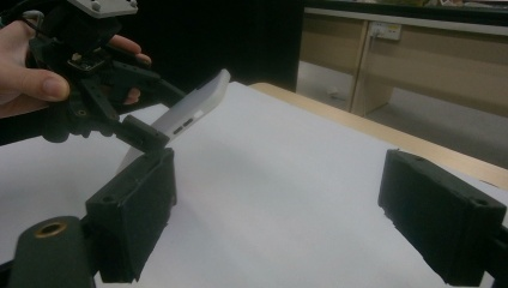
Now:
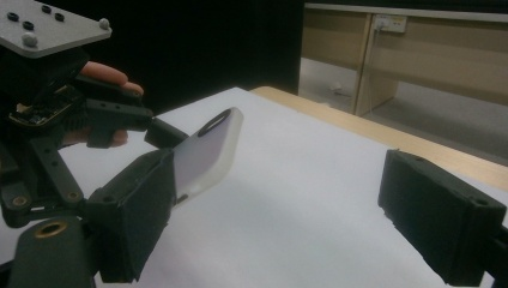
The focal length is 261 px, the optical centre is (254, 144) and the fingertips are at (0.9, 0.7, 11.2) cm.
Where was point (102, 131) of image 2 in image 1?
[121, 87]
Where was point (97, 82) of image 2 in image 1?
[120, 49]
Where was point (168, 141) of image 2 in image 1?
[171, 98]
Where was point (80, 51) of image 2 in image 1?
[117, 21]
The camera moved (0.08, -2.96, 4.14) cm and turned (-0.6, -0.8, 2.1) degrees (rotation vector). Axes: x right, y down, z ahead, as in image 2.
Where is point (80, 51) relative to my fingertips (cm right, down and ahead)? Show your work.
Same point in image 1: (117, 21)
Lens distortion: small
Without the rotation = (117, 21) rotated by (0.6, 0.8, -2.1) degrees = (117, 24)
Shift in x = 117 - 80 = 37 px
Pixels from centre = 117 - 254 = -137 px
Depth = (focal length · move right - pixels from centre · move ahead) / shift = (261 · 0.08 - (-137) · 4.14) / 37 = (20.88 - (-567.18)) / 37 = 588.06 / 37 = 15.9 cm
Right of the camera = (x - centre x) · depth / focal length = (80 - 254) · 15.9 / 261 = -10.6 cm
Down from the camera = (y - centre y) · depth / focal length = (51 - 144) · 15.9 / 261 = -5.7 cm
From the fingertips = (right, down, depth) - fingertips = (-10.6, -5.7, 15.9) - (0.9, 0.7, 11.2) = (-11.5, -6.4, 4.7) cm
Between the fingers? no
